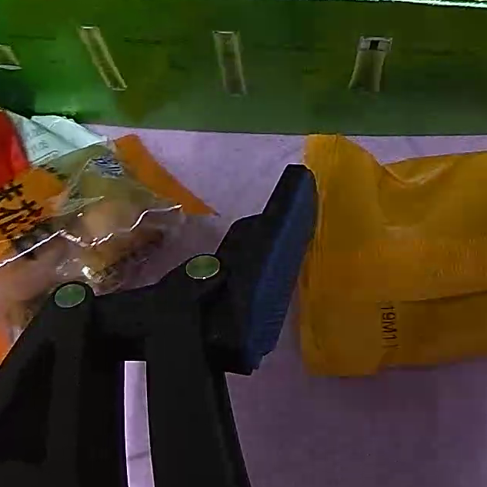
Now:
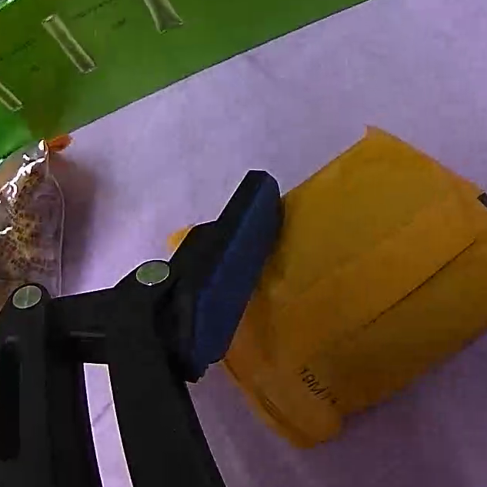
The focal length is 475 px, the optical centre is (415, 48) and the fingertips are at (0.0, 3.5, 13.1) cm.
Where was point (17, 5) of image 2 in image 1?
[191, 0]
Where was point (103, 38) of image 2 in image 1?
[274, 75]
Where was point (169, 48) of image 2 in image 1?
[335, 106]
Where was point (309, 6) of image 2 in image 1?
out of view
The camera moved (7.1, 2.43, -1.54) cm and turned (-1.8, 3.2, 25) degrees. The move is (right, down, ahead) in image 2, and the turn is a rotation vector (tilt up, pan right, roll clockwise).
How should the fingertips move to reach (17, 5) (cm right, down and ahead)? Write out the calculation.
Match in image 1: (191, 0)
Lens distortion: too large to triangulate
Depth by eye ≈ 11.5 cm
Right of the camera ≈ -13.1 cm
Down from the camera ≈ -1.4 cm
Offset = (right, down, depth) − fingertips = (-13.1, -1.4, 11.5) − (0.0, 3.5, 13.1) = (-13.1, -4.9, -1.6) cm
Would the fingertips close on that exact spot? no
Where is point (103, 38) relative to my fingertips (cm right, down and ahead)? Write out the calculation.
Match in image 1: (274, 75)
Lens distortion: too large to triangulate
Depth by eye ≈ 14.4 cm
Right of the camera ≈ -11.2 cm
Down from the camera ≈ -0.3 cm
Offset = (right, down, depth) − fingertips = (-11.2, -0.3, 14.4) − (0.0, 3.5, 13.1) = (-11.2, -3.8, 1.3) cm
Would the fingertips close on that exact spot? no
